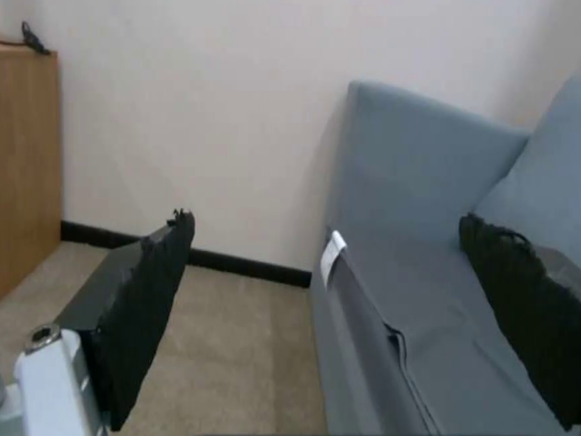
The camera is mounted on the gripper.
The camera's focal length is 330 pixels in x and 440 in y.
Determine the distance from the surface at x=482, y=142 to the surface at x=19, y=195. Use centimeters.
127.6cm.
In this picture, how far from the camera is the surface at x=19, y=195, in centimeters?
84.6cm.
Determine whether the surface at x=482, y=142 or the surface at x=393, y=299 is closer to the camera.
The surface at x=393, y=299.
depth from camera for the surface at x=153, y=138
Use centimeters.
102.9cm.
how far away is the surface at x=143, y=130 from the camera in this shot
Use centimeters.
102.0cm.
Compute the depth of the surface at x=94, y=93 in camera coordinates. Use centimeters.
97.8cm.
